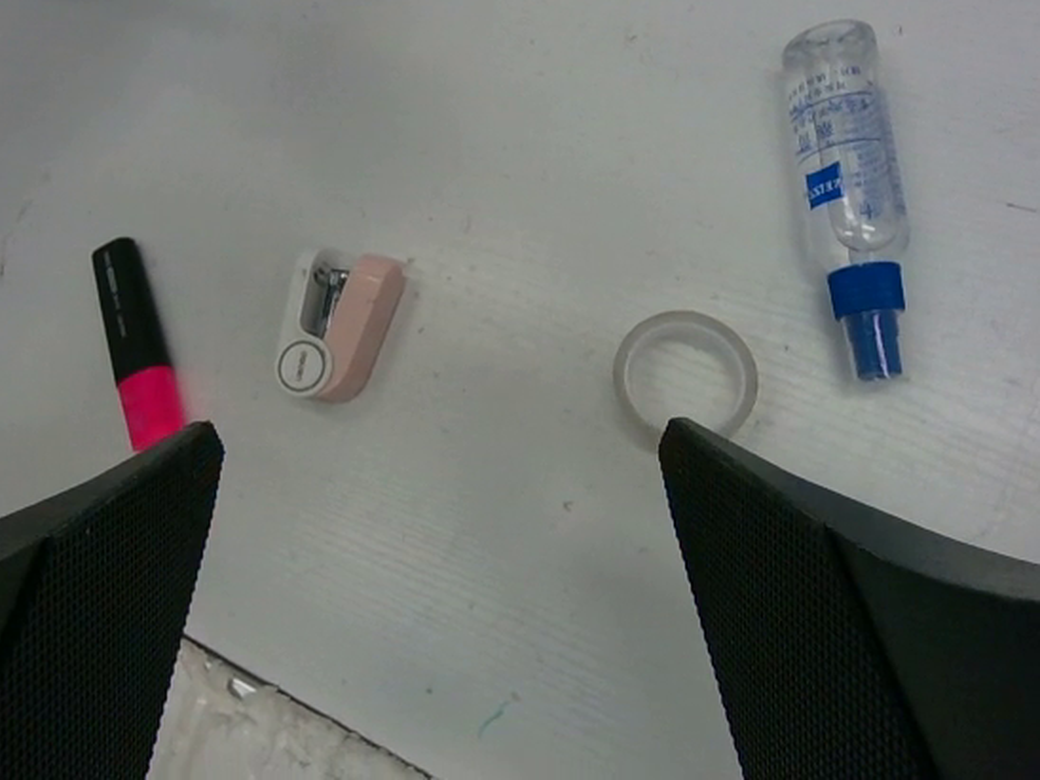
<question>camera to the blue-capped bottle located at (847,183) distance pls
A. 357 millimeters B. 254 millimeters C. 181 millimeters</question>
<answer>B</answer>
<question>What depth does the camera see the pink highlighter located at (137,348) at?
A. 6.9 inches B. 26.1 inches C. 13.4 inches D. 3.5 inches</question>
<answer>C</answer>
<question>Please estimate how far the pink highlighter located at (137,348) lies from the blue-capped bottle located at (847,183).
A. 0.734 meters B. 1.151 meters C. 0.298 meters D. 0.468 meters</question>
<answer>C</answer>
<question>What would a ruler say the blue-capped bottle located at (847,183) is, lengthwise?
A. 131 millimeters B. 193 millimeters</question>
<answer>A</answer>
